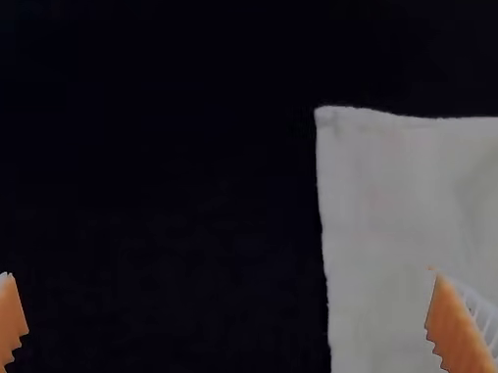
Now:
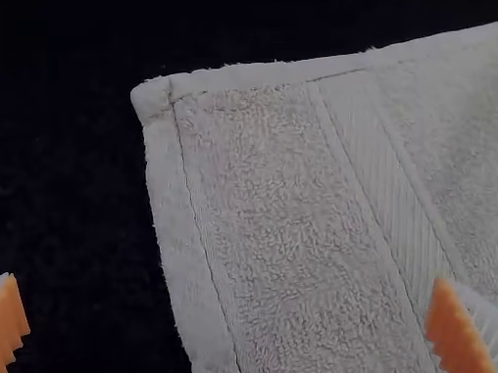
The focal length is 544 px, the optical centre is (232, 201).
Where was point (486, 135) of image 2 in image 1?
[495, 170]
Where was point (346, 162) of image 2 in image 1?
[415, 165]
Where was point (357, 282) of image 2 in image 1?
[411, 218]
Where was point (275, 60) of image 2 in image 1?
[387, 112]
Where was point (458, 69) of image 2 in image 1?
[486, 136]
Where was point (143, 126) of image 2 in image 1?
[319, 131]
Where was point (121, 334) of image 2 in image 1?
[292, 213]
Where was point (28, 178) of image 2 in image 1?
[254, 137]
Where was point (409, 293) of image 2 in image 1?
[437, 230]
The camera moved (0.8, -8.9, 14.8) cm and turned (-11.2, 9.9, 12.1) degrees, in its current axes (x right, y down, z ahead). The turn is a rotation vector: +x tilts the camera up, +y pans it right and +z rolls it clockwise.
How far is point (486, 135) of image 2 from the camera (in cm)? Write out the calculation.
Same point in image 1: (495, 170)
Lens distortion: too large to triangulate
Estimated depth ≈ 18.2 cm
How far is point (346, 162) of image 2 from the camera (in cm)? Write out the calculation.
Same point in image 1: (415, 165)
Lens distortion: too large to triangulate
Estimated depth ≈ 17.1 cm
